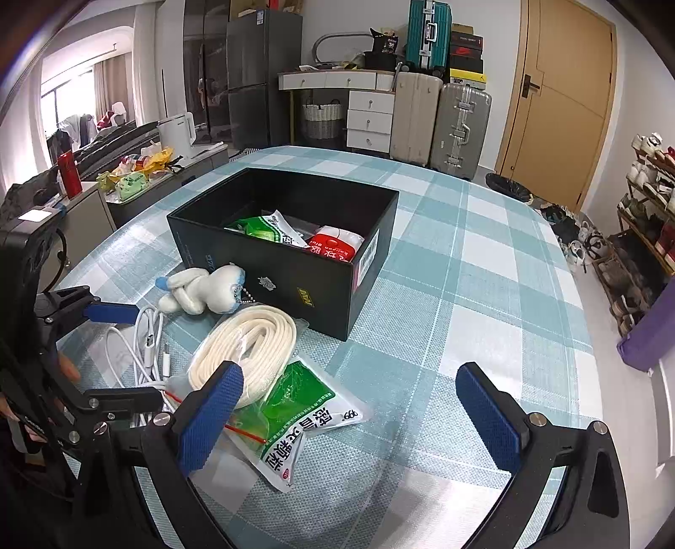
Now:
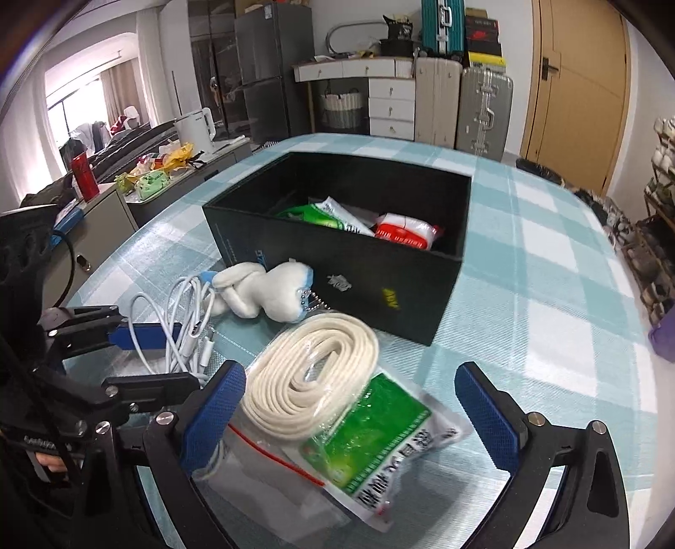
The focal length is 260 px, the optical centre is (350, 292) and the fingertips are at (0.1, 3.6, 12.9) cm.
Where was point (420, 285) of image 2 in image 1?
[328, 286]
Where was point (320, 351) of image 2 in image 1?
[251, 337]
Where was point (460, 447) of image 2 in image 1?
[357, 427]
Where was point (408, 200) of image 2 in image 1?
[345, 214]
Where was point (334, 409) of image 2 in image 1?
[257, 385]
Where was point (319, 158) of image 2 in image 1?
[272, 175]
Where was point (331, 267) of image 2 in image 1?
[262, 270]
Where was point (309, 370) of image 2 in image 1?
[242, 350]
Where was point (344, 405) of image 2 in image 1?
[266, 384]
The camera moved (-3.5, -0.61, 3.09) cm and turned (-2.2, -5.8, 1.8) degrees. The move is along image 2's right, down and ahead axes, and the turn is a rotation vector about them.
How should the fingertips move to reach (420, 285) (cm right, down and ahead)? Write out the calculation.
Same point in image 1: (328, 286)
Lens distortion: small
Without the rotation = (328, 286) rotated by (2.2, 5.8, -1.8) degrees = (354, 276)
Parallax in x = 354 - 420 = -66 px
Pixels from centre = 354 - 350 = 4 px
Depth = (focal length · move right - pixels from centre · move ahead) / parallax = (260 · (-3.5) - 4 · 3.09) / (-66) = (-910 - 12.36) / (-66) = -922.36 / (-66) = 14.0 cm
Right of the camera = (x - centre x) · depth / focal length = (420 - 350) · 14.0 / 260 = 3.8 cm
Down from the camera = (y - centre y) · depth / focal length = (285 - 292) · 14.0 / 260 = -0.4 cm
Offset = (right, down, depth) - fingertips = (3.8, -0.4, 14.0) - (0.1, 3.6, 12.9) = (3.7, -4.0, 1.1) cm
Would closing now pinch that exact spot? no
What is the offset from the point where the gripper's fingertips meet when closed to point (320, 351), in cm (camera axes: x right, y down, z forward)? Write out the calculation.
Same point in image 1: (251, 337)
Lens distortion: too large to triangulate
Depth ≈ 13.9 cm
Right of the camera = (x - centre x) · depth / focal length = (320 - 350) · 13.9 / 260 = -1.6 cm
Down from the camera = (y - centre y) · depth / focal length = (351 - 292) · 13.9 / 260 = 3.2 cm
Offset = (right, down, depth) - fingertips = (-1.6, 3.2, 13.9) - (0.1, 3.6, 12.9) = (-1.7, -0.4, 1.0) cm
Would closing now pinch that exact spot? maybe
